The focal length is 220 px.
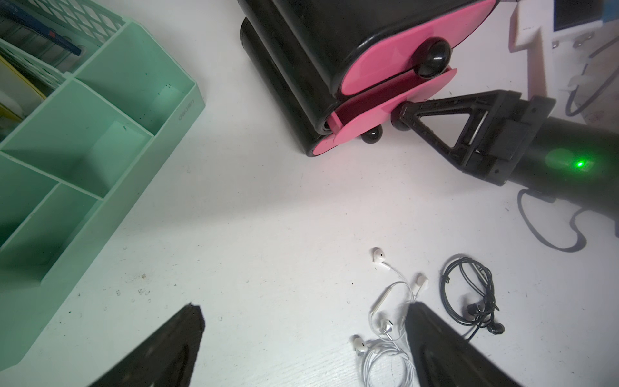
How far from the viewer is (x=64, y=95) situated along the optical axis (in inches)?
7.83

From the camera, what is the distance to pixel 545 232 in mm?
355

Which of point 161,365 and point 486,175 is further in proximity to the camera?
point 486,175

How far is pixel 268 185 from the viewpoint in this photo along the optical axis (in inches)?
11.66

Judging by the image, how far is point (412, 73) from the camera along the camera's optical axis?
222 mm

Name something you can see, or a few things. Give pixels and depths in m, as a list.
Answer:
- open drawer (378, 107): 0.224 m

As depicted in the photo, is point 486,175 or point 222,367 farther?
point 222,367

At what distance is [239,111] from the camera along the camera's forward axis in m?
0.318

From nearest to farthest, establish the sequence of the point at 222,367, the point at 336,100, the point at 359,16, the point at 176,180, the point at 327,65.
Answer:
the point at 359,16
the point at 327,65
the point at 336,100
the point at 222,367
the point at 176,180

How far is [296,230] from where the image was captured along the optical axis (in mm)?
287

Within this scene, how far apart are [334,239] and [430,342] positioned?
0.703ft

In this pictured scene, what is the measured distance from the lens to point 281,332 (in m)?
0.254

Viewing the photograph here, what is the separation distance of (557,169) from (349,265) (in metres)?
0.210

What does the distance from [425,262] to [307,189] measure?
7.60 inches

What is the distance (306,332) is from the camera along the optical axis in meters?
0.258

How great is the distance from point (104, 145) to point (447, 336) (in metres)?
0.344

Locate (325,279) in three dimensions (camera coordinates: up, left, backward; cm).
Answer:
(-10.5, -2.5, -27.7)

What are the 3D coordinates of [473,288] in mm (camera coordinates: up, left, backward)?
(-129, -238, -307)
